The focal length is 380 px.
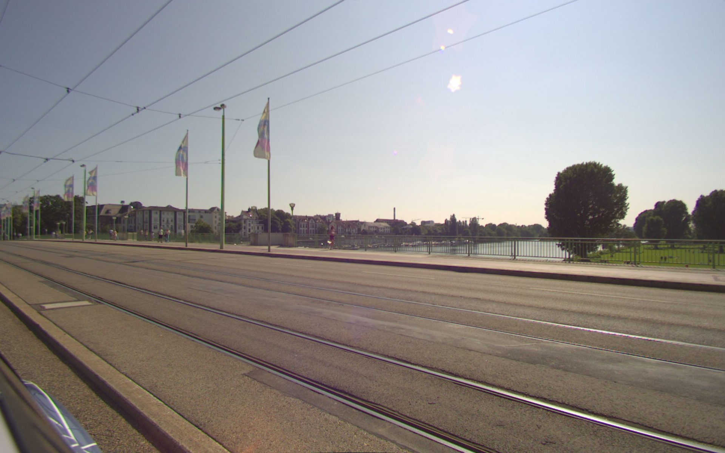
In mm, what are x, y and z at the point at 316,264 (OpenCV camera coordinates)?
(-1913, 1833, 17922)

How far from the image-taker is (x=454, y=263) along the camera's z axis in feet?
53.8

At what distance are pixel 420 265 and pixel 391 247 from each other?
24.9ft

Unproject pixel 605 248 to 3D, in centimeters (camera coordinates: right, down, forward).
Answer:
(1081, 99, 1635)

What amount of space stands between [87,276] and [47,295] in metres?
3.88

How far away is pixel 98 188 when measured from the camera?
4958 centimetres

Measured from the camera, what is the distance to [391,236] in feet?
78.4

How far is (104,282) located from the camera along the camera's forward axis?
10320mm

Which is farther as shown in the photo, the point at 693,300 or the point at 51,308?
the point at 693,300

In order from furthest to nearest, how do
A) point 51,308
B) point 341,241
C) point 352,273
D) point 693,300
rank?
1. point 341,241
2. point 352,273
3. point 693,300
4. point 51,308

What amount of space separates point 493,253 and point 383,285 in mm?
10871

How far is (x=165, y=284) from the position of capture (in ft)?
32.1

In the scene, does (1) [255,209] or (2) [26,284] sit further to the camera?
(1) [255,209]

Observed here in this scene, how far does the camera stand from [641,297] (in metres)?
9.03

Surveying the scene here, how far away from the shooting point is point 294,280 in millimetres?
10697

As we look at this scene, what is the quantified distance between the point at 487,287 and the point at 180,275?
30.3 ft

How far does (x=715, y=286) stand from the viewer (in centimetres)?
1021

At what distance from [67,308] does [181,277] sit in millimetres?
4640

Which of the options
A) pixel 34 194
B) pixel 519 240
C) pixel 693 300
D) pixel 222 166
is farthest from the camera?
pixel 34 194

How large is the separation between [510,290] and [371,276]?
4726 mm

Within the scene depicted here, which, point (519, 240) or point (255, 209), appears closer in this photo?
point (519, 240)

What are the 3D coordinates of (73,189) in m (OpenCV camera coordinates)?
(-43.75, -5.39, 58.07)

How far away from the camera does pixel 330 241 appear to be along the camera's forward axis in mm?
26777
